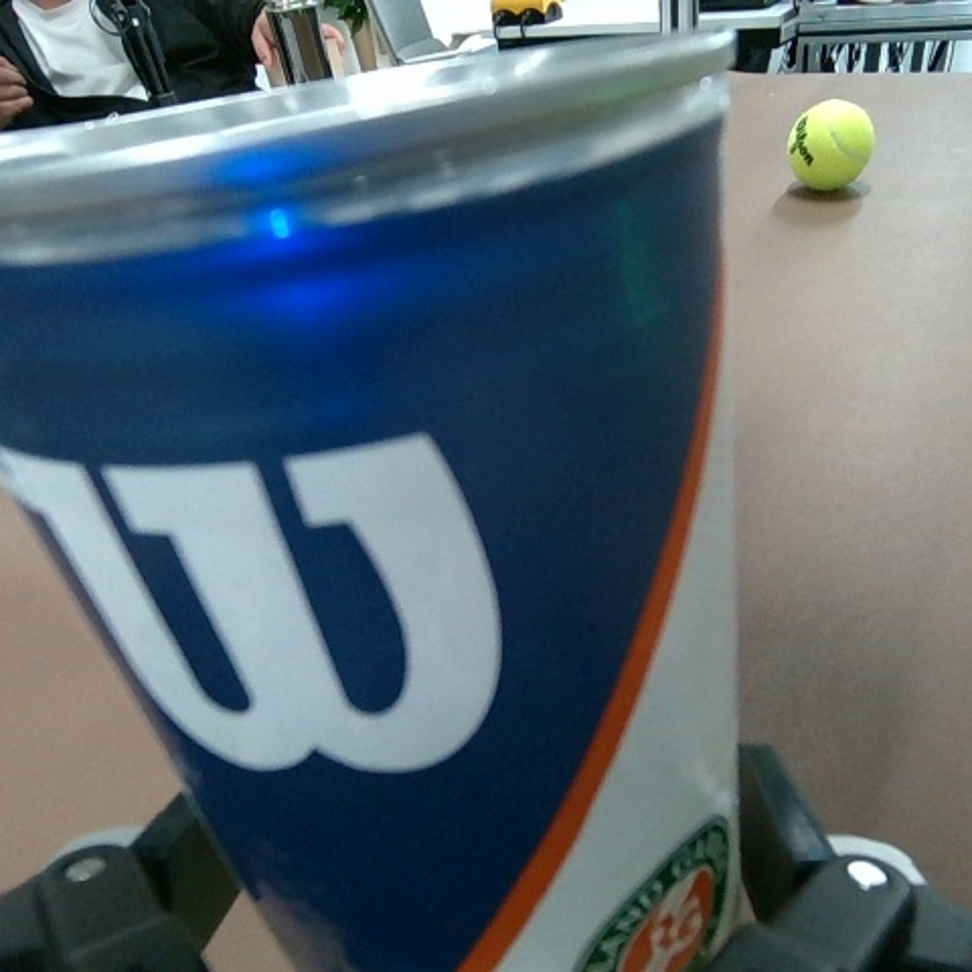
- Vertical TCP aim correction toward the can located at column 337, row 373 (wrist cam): Up.
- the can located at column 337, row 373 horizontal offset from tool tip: Left 0.7 cm.
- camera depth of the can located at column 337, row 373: 6.4 cm.
